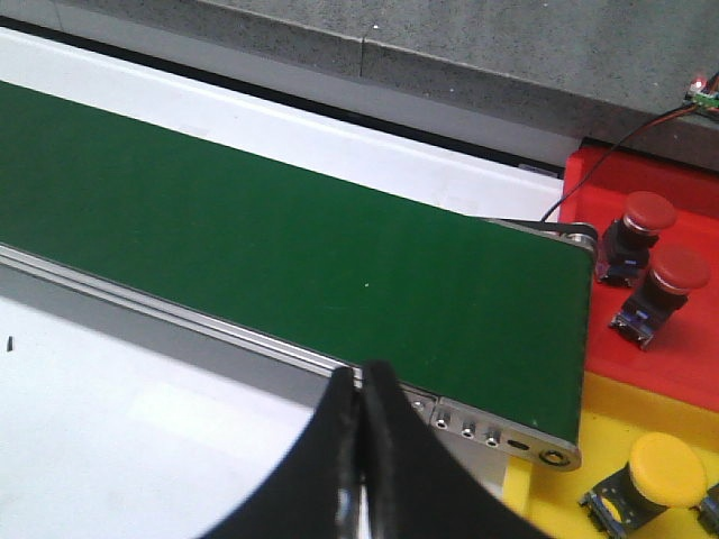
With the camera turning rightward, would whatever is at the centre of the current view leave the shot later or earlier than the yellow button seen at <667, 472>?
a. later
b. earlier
b

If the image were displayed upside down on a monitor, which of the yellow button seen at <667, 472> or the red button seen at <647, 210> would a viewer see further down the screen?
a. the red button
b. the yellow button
a

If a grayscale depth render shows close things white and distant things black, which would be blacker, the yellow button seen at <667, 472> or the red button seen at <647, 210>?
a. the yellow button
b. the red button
b

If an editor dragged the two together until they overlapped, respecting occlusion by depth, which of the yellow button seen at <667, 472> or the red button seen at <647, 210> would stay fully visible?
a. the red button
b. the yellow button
b

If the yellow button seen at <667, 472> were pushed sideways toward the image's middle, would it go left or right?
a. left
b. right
a

